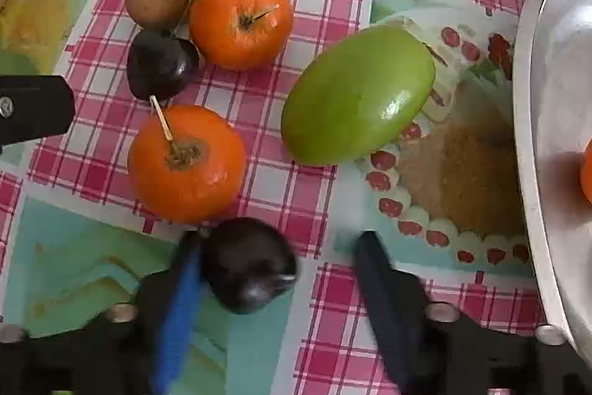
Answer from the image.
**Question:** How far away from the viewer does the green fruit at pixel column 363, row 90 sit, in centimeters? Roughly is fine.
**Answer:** 11 centimeters, roughly.

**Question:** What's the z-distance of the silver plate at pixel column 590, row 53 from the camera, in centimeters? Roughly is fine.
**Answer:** Its depth is about 15 centimeters.

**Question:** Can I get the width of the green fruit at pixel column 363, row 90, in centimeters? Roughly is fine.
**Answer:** Probably around 3 centimeters.

